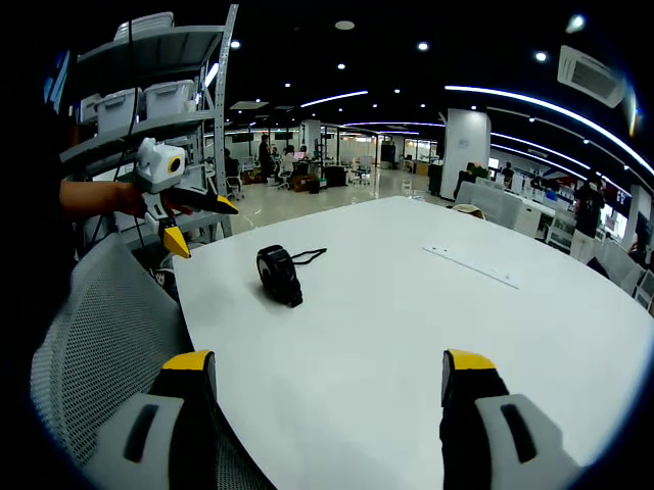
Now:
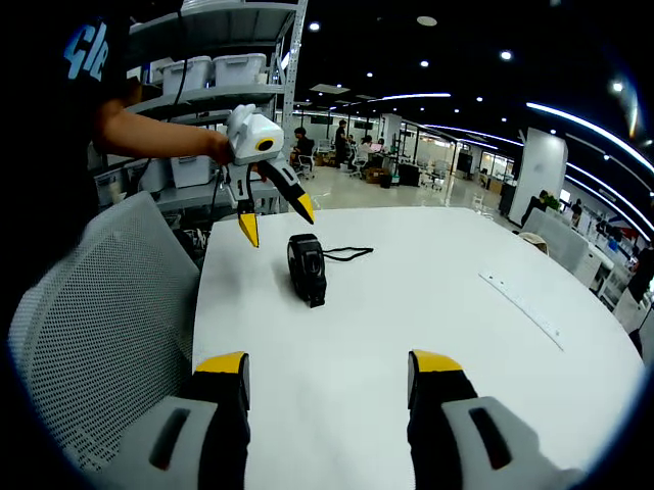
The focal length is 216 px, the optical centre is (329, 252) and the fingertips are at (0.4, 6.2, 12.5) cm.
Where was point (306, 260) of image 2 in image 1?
[279, 267]
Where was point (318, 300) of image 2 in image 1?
[297, 299]
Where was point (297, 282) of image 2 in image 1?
[274, 288]
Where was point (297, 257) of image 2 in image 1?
[271, 266]
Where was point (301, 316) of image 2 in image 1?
[284, 319]
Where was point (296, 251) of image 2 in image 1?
[269, 261]
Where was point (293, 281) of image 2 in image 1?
[269, 289]
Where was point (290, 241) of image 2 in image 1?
[259, 255]
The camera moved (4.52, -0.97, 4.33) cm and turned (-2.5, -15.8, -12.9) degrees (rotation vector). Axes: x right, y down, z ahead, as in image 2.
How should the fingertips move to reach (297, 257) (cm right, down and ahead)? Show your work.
Match in image 1: (271, 266)
Lens distortion: too large to triangulate
Depth ≈ 30.9 cm
Right of the camera = (x - centre x) × depth / focal length = (297 - 329) × 30.9 / 216 = -4.6 cm
Down from the camera = (y - centre y) × depth / focal length = (257 - 252) × 30.9 / 216 = 0.7 cm
Offset = (right, down, depth) - fingertips = (-4.6, 0.7, 30.9) - (0.4, 6.2, 12.5) = (-5.0, -5.5, 18.4) cm
Is that point where the fingertips would close? no
